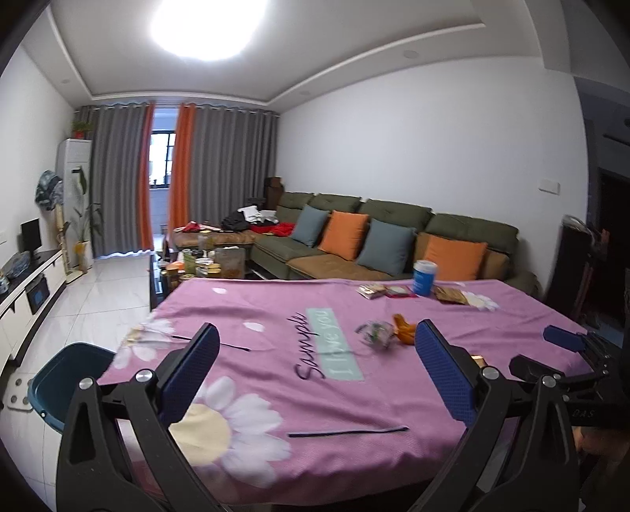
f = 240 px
Estimate the distance that separates point column 440, row 208 and point column 327, row 49. I need it in metres.
Around 2.06 meters, point to point.
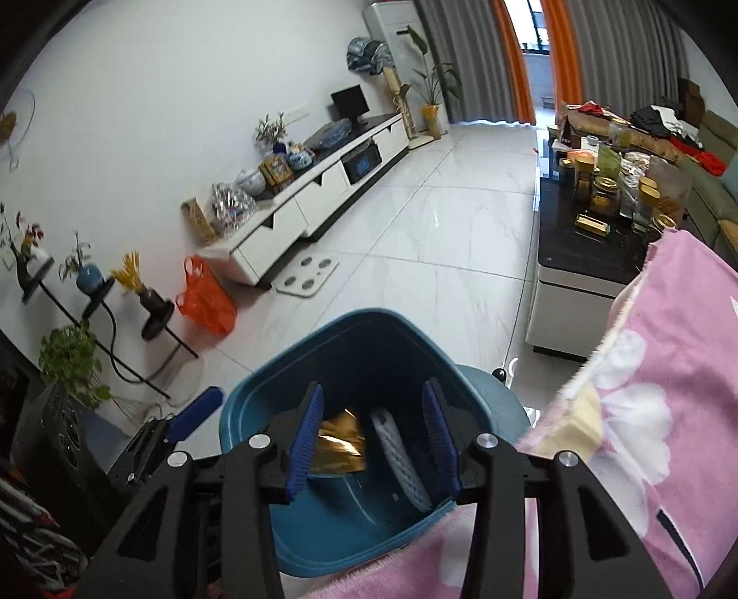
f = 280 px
Estimate the distance that separates point column 458, row 555 and point column 446, row 335. I need it in metres.
Around 0.98 meters, point to point.
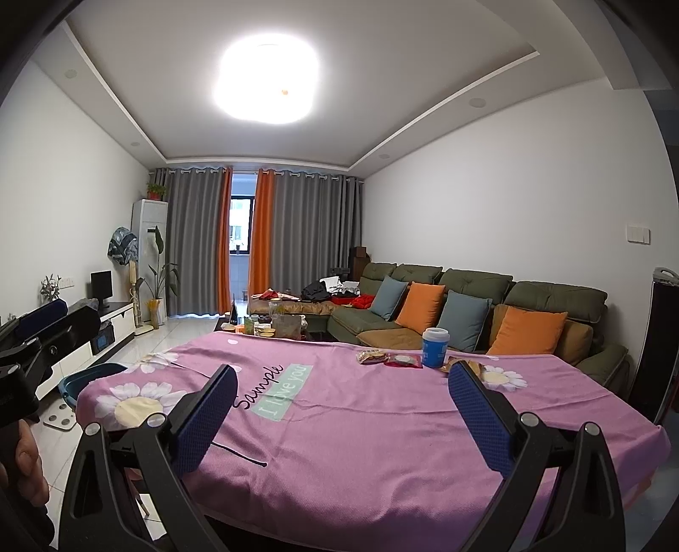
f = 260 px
Estimate the distance that separates point column 535, row 131 and point column 199, row 350. I need it in metres.
Around 2.55 meters, point to point.
